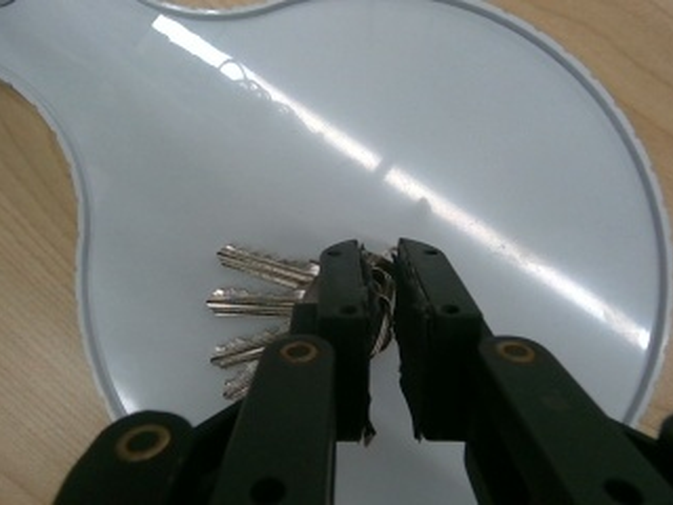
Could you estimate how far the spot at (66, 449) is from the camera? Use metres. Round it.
I'd estimate 0.15 metres.
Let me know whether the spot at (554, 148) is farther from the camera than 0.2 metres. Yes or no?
no
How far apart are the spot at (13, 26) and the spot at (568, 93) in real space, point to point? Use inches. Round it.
6 inches
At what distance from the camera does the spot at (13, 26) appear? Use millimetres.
That's 137 millimetres.
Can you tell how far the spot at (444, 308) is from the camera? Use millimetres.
77 millimetres, roughly.
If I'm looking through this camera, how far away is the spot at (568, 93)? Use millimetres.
I'd estimate 126 millimetres.
